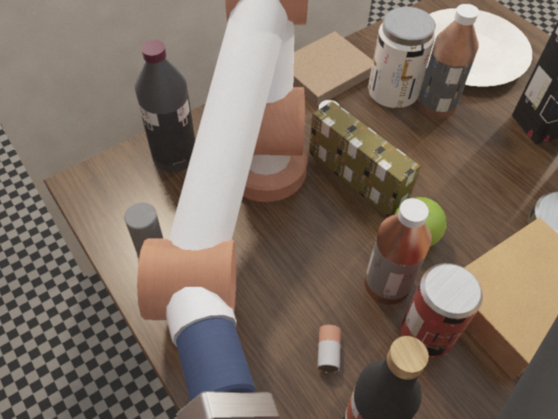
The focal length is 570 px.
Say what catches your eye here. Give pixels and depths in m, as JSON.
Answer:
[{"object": "jar", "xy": [401, 57], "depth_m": 0.855}, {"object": "box", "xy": [330, 68], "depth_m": 0.965}, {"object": "bottle", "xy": [391, 383], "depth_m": 0.484}]

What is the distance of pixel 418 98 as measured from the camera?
943 millimetres

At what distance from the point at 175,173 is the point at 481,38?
60.8cm

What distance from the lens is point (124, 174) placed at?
2.812 ft

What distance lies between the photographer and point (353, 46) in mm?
999

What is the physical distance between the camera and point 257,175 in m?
0.815

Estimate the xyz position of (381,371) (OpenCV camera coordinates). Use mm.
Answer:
(88, 139, 495)

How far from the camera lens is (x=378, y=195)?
2.643ft

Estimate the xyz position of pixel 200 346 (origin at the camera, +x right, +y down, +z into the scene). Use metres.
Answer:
(-0.078, 0.137, 0.567)

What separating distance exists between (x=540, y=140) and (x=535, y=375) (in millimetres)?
707

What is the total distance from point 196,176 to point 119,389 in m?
0.882

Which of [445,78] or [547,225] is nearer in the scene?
[547,225]

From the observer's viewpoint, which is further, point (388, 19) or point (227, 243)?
point (388, 19)

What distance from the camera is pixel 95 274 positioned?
4.971 ft

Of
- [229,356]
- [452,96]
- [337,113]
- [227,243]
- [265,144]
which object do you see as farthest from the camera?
[452,96]

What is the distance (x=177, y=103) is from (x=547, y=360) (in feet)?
1.928

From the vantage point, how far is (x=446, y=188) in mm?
851

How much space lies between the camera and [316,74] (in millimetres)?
956
